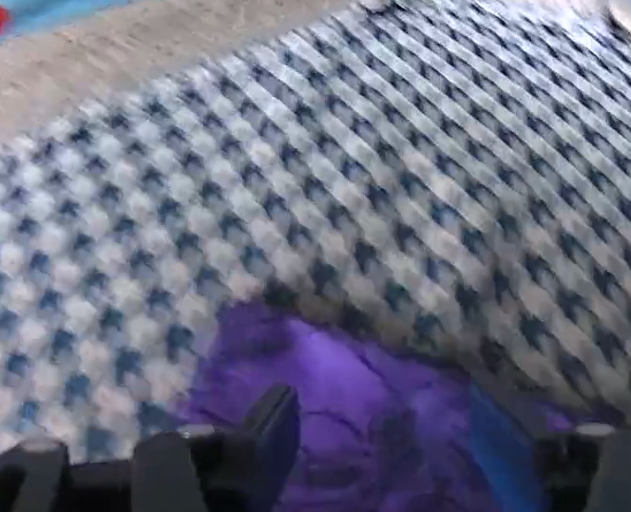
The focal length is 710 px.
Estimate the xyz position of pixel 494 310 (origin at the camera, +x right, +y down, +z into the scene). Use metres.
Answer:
(0.074, 0.023, 0.289)

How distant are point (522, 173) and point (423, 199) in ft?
0.184

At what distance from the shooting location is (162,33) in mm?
405

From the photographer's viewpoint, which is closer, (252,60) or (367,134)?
(367,134)

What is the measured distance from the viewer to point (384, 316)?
11.20 inches

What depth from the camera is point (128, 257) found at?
0.999ft

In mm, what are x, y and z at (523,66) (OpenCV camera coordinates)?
(127, -117, 414)

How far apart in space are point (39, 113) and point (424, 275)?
0.227 m

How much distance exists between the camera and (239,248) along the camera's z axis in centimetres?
30.8

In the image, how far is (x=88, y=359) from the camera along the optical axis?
0.270 meters

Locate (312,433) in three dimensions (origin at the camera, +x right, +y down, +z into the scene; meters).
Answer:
(-0.002, 0.060, 0.235)

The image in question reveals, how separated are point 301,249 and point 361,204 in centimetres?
3.9

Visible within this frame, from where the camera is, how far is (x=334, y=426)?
23.8cm

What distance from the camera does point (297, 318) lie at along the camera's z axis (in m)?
0.269

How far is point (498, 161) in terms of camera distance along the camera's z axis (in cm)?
34.9

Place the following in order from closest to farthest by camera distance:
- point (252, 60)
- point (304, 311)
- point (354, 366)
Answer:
point (354, 366), point (304, 311), point (252, 60)

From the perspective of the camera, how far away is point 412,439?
0.236 m

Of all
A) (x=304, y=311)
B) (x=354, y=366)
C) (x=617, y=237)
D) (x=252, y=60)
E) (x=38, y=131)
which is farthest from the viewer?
(x=252, y=60)

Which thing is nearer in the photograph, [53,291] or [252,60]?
[53,291]

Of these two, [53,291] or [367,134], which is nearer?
[53,291]

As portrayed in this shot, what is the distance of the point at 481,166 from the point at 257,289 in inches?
5.23

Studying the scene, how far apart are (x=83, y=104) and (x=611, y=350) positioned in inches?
11.70

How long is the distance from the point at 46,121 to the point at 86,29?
6.2cm
